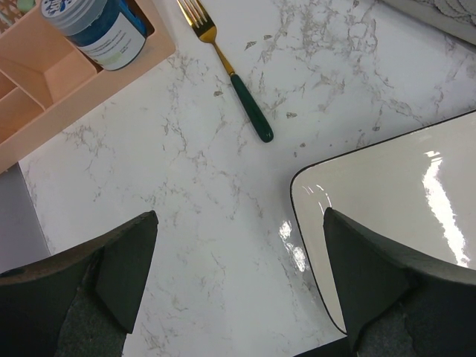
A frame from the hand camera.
Align with the blue-lidded jar at <103, 27>: left or right? Left.
What's the remaining forward stroke to the blue-lidded jar at <103, 27>? No need to be exact. Say it as you would aloud. One hundred eighty-nine millimetres.
Does the fork at <195, 14> sit on the left-hand side of the gripper in this picture? True or false? True.
How far should I advance the hand so its fingertips are level with the green handle at <258, 120>? No need to be exact. Say it as you would aloud. One hundred fifty-five millimetres.
